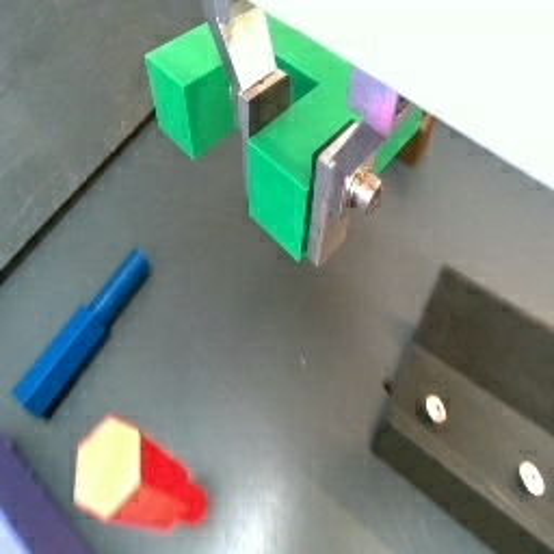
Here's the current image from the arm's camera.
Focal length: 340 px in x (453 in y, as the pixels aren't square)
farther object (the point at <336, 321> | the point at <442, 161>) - the point at <442, 161>
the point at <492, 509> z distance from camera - 14.3cm
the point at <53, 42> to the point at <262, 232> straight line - 20.6cm
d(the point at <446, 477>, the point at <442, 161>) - 20.0cm
